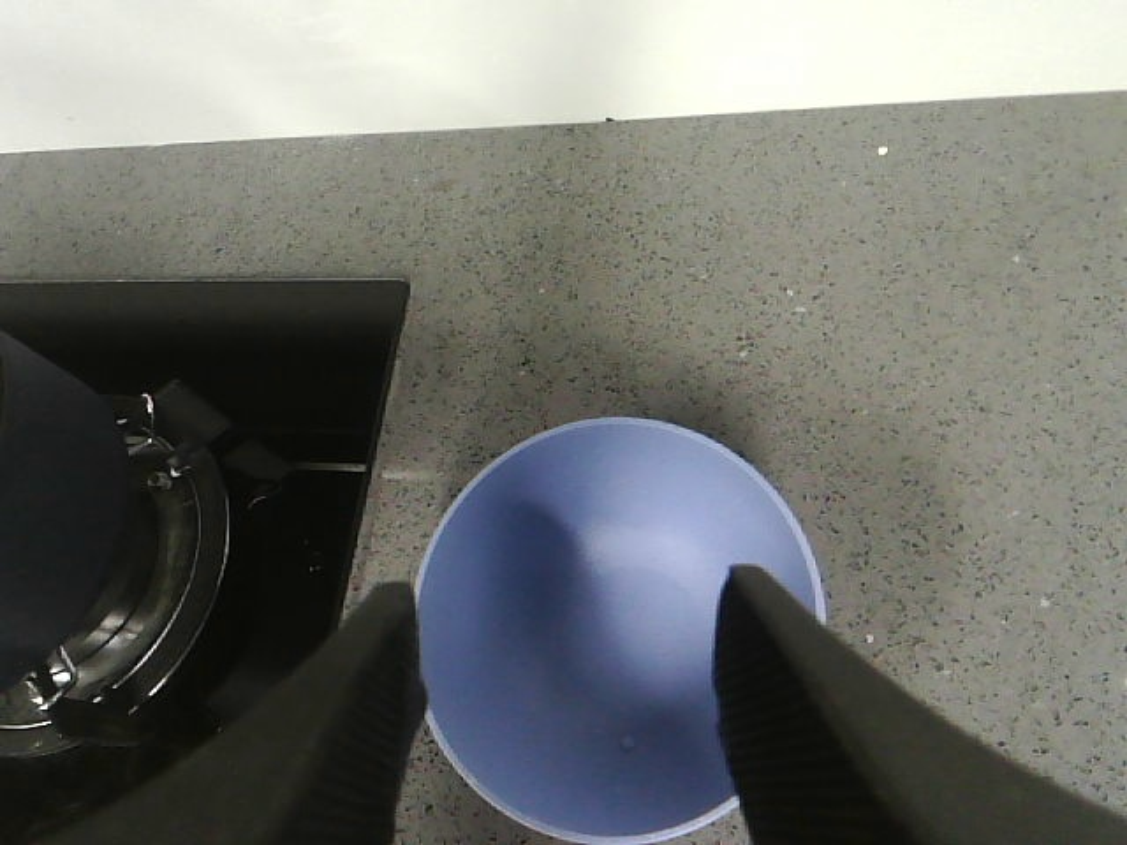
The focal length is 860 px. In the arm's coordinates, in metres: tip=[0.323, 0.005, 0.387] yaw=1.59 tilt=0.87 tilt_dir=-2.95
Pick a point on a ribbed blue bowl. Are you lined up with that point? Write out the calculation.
Ribbed blue bowl: at (622, 625)
Where the gripper would land if lowered vertically: (700, 775)
Gap right in the image ~ -0.030 m
Gap up in the image ~ 0.063 m
Image right, in the arm's axes = (cos(yaw), sin(yaw)) = (cos(1.59), sin(1.59)) = (-0.019, 1.000)
Image up, in the arm's axes = (-sin(yaw), cos(yaw)) = (-1.000, -0.019)
Move = gap right * image right + gap up * image up = -0.030 * (-0.019, 1.000) + 0.063 * (-1.000, -0.019) = (-0.062, -0.031) m
Goal = tip + move = (0.323, 0.005) + (-0.062, -0.031) = (0.261, -0.026) m
Distance to move = sqrt((-0.062)**2 + (-0.031)**2) = 0.069 m
Lined up (within 0.02 m)? 0.069 >= 0.02, so no
